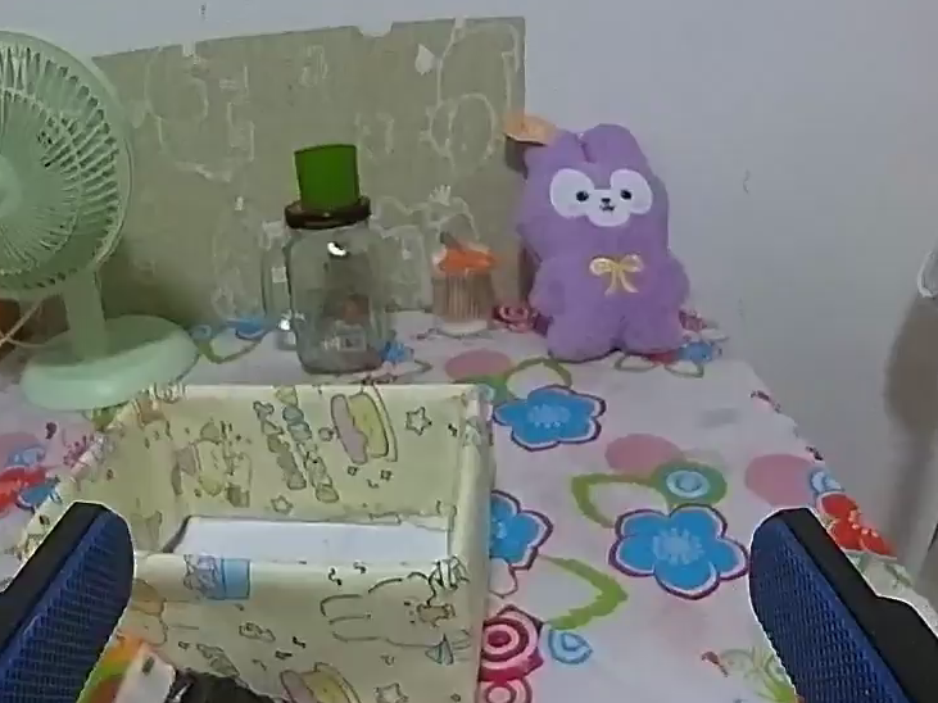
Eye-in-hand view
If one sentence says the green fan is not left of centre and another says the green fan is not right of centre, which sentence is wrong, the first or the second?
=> the first
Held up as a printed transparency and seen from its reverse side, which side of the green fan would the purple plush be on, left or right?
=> left
